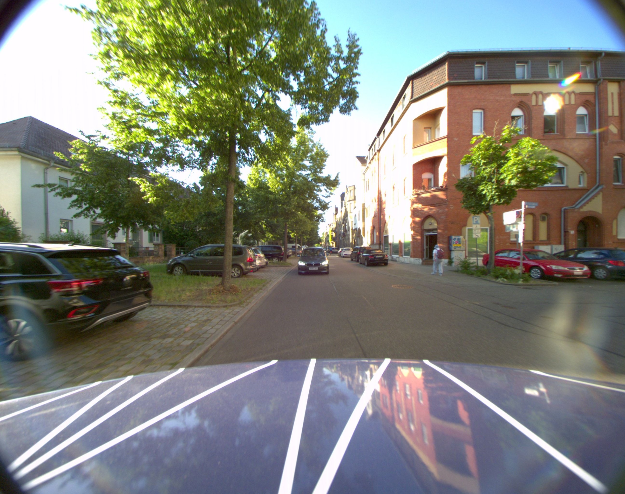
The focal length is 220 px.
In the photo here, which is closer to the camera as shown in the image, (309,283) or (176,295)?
(176,295)

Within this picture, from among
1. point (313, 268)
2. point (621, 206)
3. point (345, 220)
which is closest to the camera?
point (313, 268)

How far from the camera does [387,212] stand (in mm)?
23919

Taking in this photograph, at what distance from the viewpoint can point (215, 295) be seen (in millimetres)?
6403

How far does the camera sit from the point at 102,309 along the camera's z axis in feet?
11.0

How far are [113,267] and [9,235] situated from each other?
10002 mm

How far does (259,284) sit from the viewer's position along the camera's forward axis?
9250mm

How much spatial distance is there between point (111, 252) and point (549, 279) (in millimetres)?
24136

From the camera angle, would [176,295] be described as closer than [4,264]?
No

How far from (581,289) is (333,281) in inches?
404

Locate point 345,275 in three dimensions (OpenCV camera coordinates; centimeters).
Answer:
(185, 152, 1266)

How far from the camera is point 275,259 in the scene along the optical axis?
21063 millimetres

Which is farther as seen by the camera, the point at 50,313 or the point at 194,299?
the point at 194,299

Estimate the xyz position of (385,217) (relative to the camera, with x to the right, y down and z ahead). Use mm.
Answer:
(8084, -3559, 24683)

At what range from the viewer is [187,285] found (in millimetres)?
8372

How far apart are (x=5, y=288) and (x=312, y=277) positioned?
399 inches

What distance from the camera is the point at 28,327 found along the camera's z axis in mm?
2794

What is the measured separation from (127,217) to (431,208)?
717 inches

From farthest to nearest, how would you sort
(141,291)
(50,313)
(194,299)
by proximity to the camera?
(194,299) > (141,291) > (50,313)

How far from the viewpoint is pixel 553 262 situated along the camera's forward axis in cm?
1058

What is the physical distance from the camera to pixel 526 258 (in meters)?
11.1

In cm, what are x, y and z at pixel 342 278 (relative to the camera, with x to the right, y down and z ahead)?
(150, 152, 1163)

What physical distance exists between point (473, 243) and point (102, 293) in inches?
768
